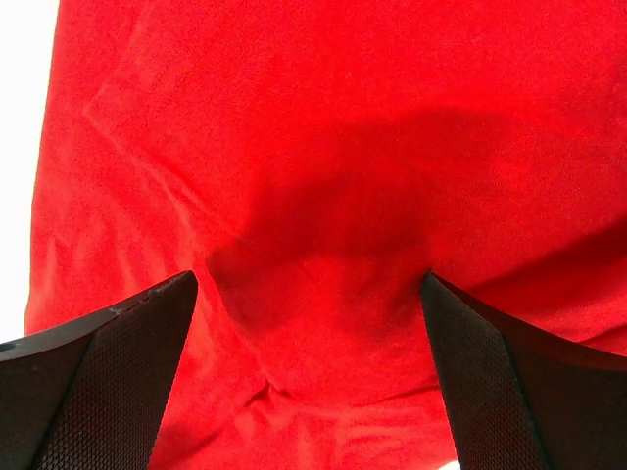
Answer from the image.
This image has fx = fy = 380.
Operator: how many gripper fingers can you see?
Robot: Two gripper fingers are visible, one at each side of the bottom edge.
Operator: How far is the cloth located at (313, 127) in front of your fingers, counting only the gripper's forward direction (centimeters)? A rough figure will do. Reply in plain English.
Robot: Along the gripper's pointing direction, the cloth located at (313, 127) lies ahead of the fingertips by 3 cm.
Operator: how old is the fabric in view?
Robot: Can't tell its age from a photo.
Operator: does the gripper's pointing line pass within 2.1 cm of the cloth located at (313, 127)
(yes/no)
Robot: no
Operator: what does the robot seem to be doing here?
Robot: It looks like the gripper is over a red cloth, probably to grasp or fold it, though the exact task isn't clear.
